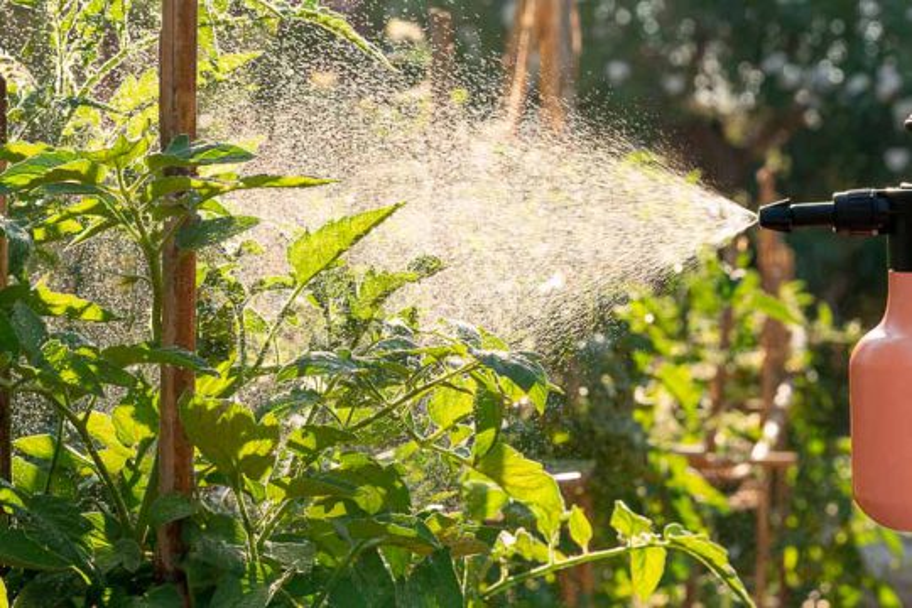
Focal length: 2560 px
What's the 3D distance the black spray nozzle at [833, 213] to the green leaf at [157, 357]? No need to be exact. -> 0.4 metres
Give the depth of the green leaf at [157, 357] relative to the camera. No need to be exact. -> 1.4 metres
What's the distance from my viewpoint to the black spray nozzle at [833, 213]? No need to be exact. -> 1.4 metres
